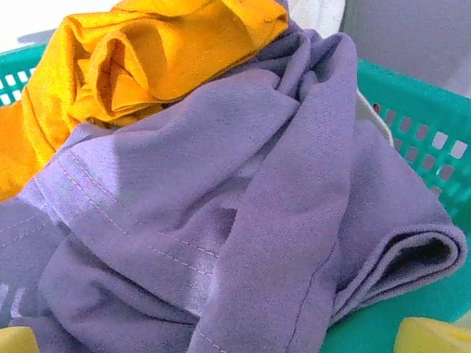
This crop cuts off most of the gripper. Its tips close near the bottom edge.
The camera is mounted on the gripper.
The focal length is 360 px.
I want to touch the lavender cloth @ x=186, y=249. How should I move, in my own frame, in meters?
left 0.009 metres, up 0.011 metres, forward 0.026 metres
Is the teal basket @ x=449, y=134 on the left or right of the gripper as seen in the photo?
Options: right | left
right
Point the gripper at the teal basket @ x=449, y=134: going by the camera picture, up or down?
Options: up | down
up
